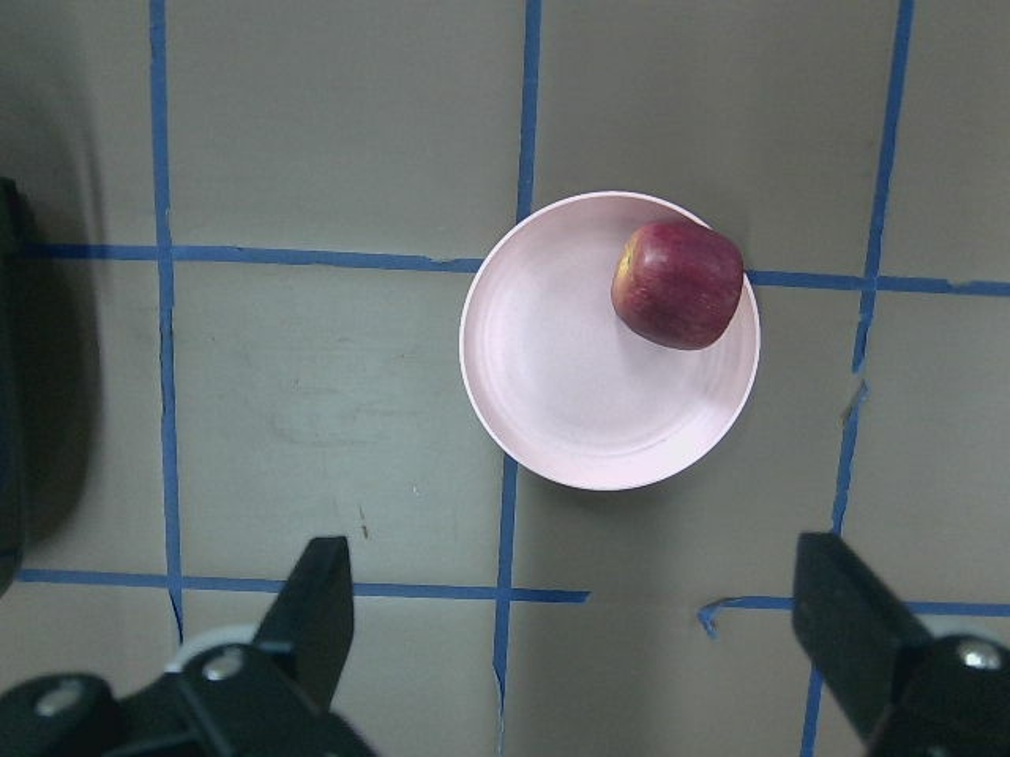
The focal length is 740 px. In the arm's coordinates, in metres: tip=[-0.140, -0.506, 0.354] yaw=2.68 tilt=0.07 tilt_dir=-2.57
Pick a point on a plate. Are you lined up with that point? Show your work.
Plate: pixel (554, 395)
Going straight down, the gripper lands at: (527, 359)
Error right in the image ≈ 0.018 m
Error up in the image ≈ -0.026 m
Image right, in the arm's axes = (cos(yaw), sin(yaw)) = (cos(2.68), sin(2.68)) = (-0.895, 0.445)
Image up, in the arm's axes = (-sin(yaw), cos(yaw)) = (-0.445, -0.895)
Move = error right × image right + error up × image up = 0.018 × (-0.895, 0.445) + (-0.026) × (-0.445, -0.895) = (-0.005, 0.031) m
Goal = tip + move = (-0.140, -0.506) + (-0.005, 0.031) = (-0.145, -0.475) m
Length of the move = √((-0.005)² + 0.031²) = 0.031 m
Lined up (within 0.02 m)? 0.031 ≥ 0.02, so no
